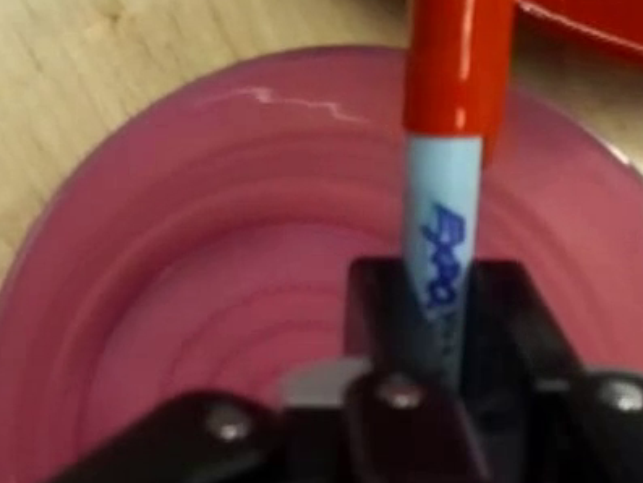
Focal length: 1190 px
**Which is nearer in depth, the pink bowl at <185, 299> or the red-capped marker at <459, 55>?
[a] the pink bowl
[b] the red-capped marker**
b

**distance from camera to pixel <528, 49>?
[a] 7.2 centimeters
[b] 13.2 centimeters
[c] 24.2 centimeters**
c

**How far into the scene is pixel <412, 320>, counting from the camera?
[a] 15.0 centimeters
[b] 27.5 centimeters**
a

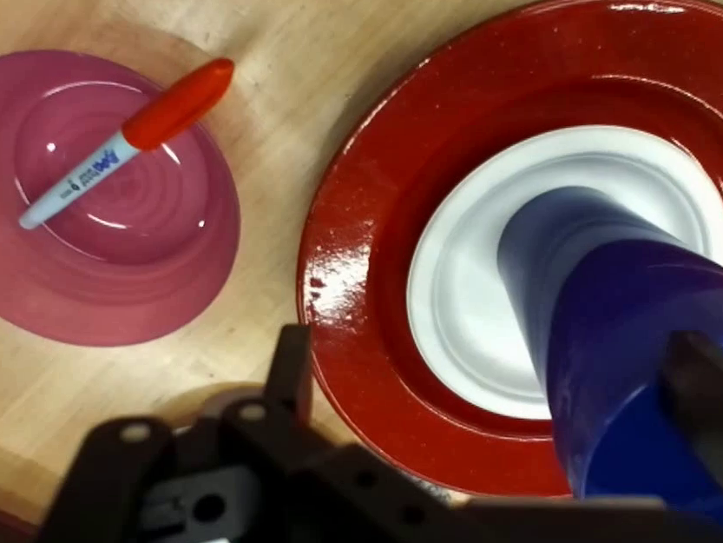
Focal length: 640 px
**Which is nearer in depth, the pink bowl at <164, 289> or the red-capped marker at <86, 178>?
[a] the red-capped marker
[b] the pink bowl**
a

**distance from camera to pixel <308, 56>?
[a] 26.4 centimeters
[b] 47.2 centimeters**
a

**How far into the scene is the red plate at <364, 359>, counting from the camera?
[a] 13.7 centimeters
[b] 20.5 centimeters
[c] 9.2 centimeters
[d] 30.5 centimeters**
d

